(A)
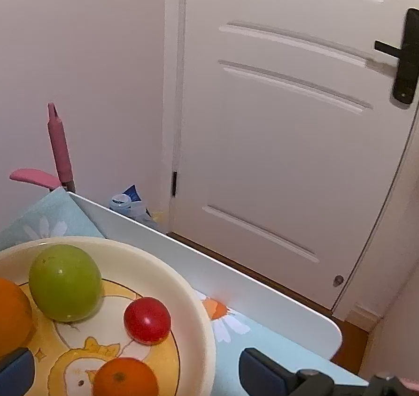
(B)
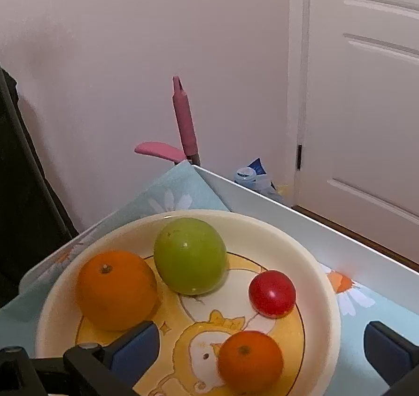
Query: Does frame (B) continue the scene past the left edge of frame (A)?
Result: Yes
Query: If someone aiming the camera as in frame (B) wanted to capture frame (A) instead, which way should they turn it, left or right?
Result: Right
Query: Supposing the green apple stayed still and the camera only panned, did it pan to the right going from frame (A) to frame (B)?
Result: No
